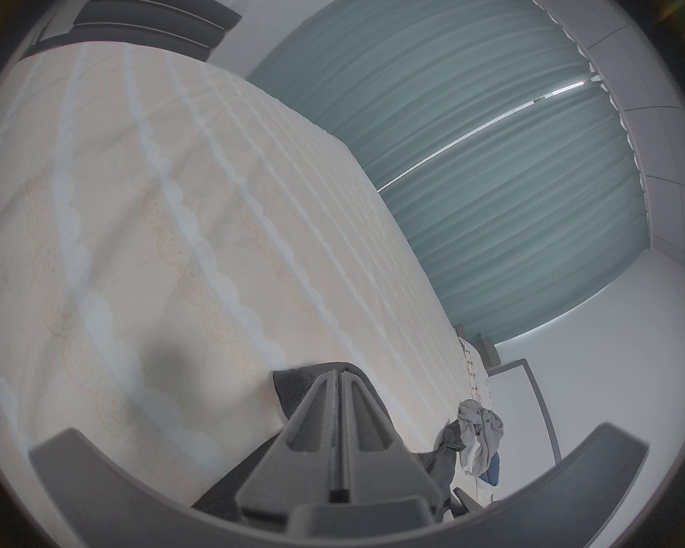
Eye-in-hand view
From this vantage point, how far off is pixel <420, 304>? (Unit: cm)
~58.7 centimetres
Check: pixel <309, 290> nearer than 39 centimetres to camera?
yep
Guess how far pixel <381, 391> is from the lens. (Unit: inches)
~8.3 inches
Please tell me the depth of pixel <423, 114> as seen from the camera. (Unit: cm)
~100.4 centimetres
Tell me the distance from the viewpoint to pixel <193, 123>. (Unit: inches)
~5.6 inches
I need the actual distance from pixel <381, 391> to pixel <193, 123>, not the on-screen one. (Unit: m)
~0.381 metres
